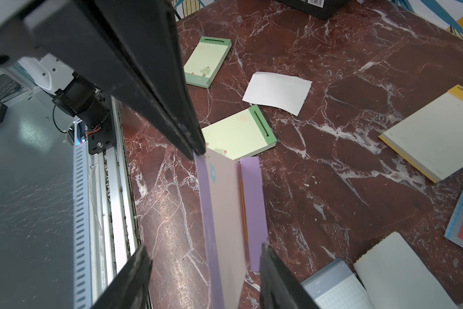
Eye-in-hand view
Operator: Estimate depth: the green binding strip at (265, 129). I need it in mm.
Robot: The green binding strip at (265, 129) is at a depth of 387 millimetres.
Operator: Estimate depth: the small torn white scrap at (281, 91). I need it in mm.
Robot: The small torn white scrap at (281, 91) is at a depth of 431 millimetres.
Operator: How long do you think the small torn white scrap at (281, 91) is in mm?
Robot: Measured end to end, the small torn white scrap at (281, 91) is approximately 123 millimetres.
